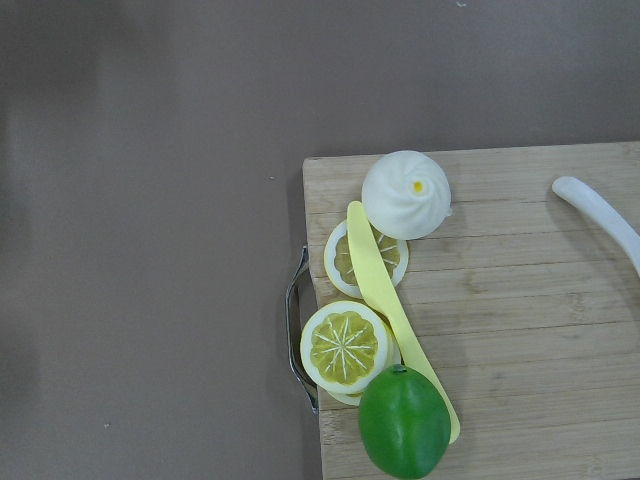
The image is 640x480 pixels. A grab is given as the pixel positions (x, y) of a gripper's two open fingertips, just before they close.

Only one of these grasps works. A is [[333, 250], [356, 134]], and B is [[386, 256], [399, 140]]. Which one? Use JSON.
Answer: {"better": "B", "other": "misses"}

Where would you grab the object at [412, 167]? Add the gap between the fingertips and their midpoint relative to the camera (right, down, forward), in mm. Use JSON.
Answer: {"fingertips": [[364, 152], [438, 245]], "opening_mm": 81, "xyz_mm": [56, -30, 320]}

